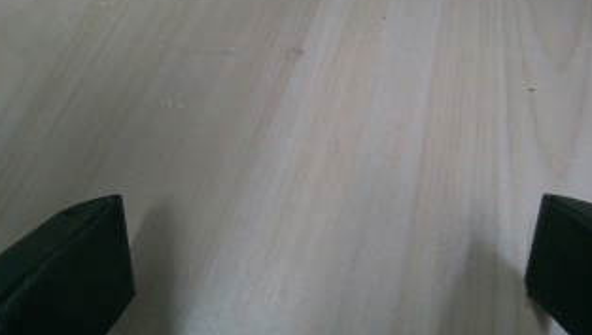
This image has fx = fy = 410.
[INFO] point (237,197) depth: 10.6 cm
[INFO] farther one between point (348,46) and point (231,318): Point (348,46)
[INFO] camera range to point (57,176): 10.7 cm
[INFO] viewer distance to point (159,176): 10.8 cm
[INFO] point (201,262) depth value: 9.7 cm
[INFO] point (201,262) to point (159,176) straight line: 2.7 cm
